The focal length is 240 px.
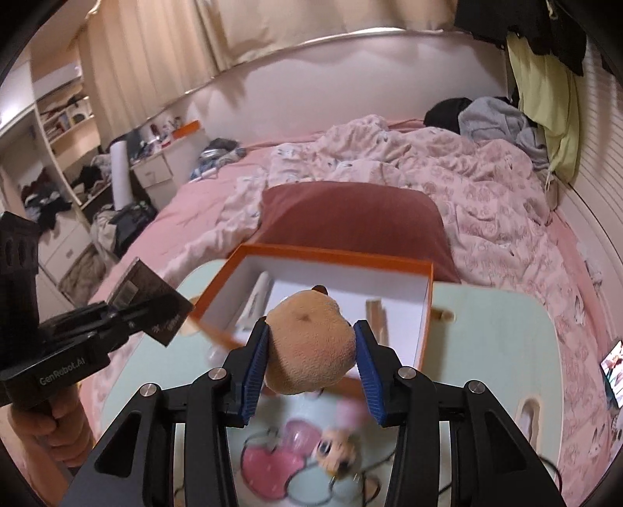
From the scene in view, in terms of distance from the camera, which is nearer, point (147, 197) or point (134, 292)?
point (134, 292)

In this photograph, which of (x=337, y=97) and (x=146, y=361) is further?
(x=337, y=97)

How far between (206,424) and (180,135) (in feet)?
5.372

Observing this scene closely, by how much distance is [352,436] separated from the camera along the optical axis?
6.90 inches

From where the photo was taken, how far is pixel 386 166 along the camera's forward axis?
21.04 inches

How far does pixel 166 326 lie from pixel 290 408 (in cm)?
14.5

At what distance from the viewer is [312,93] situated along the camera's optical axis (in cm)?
103.2

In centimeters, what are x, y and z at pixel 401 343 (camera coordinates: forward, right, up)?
(23.1, 9.5, -8.2)

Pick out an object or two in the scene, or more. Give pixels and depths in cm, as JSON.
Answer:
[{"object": "plush toy", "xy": [311, 346], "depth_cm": 10.5}]

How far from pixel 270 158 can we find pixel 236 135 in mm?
723

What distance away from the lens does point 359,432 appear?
17.7 centimetres

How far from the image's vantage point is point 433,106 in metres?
0.883

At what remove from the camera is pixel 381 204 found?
1.052ft

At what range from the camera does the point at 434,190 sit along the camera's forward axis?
0.519m

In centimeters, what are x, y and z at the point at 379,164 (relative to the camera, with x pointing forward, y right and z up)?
(53.6, 16.9, 24.8)

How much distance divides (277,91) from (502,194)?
1.198 m

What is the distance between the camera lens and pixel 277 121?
47.45 inches

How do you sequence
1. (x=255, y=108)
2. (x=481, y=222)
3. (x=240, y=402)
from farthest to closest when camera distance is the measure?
(x=255, y=108) → (x=481, y=222) → (x=240, y=402)
